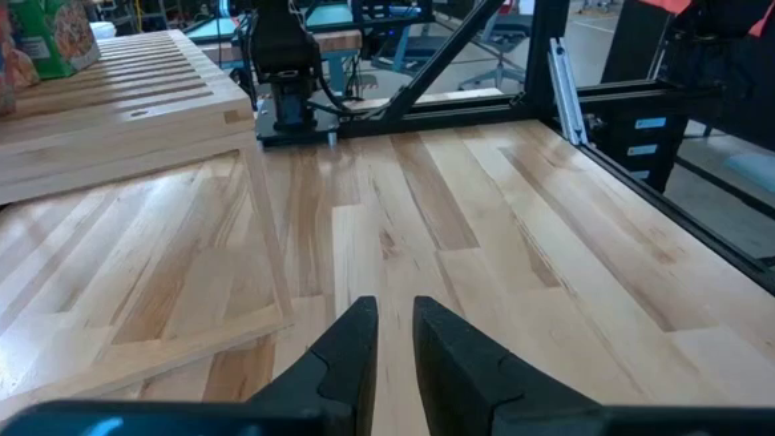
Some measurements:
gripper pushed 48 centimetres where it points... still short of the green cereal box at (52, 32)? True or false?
False.
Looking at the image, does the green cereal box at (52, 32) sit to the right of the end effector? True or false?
False.
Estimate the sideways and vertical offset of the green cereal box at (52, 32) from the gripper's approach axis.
22.8 centimetres to the left and 9.3 centimetres up.
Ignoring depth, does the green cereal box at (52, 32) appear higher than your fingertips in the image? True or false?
True.
